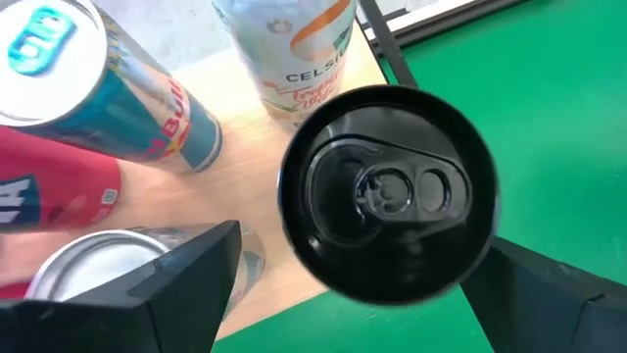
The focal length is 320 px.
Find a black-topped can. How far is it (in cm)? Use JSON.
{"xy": [388, 184], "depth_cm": 8.6}
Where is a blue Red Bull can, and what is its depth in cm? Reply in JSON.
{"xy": [92, 97], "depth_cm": 10.6}
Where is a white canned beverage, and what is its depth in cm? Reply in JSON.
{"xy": [290, 33], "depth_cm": 10.6}
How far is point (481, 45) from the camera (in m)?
0.398
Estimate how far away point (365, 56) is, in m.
0.246
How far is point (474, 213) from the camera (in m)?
0.083
